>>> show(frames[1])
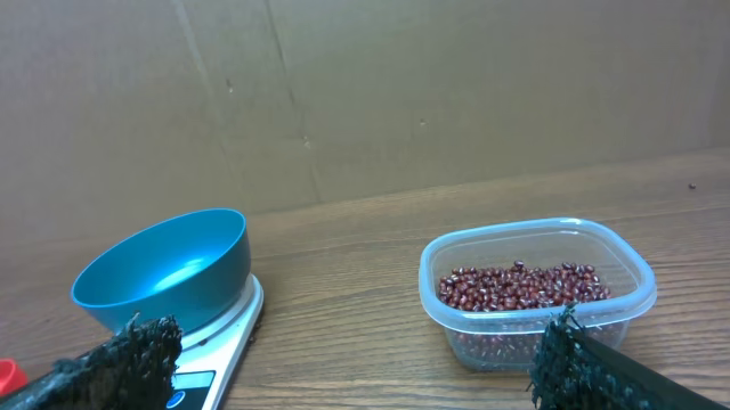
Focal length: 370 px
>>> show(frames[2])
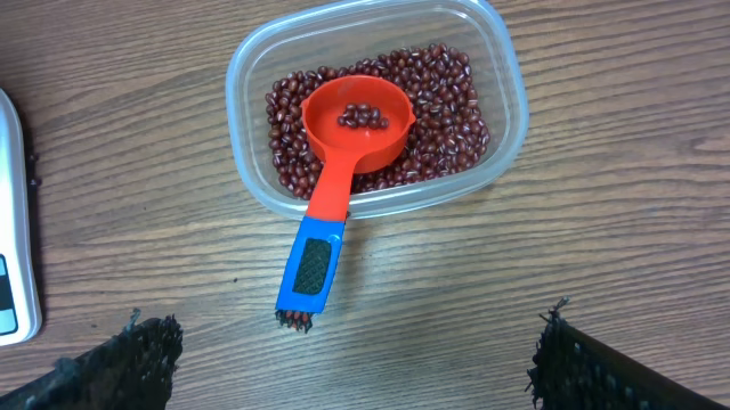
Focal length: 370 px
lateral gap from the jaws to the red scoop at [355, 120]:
0.6cm to the left.
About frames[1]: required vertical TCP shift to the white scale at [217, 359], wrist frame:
19.6cm down.
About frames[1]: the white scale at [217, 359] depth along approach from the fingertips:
17.2cm.
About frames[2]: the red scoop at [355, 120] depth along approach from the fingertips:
17.1cm.
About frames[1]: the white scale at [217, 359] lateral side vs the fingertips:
Left.
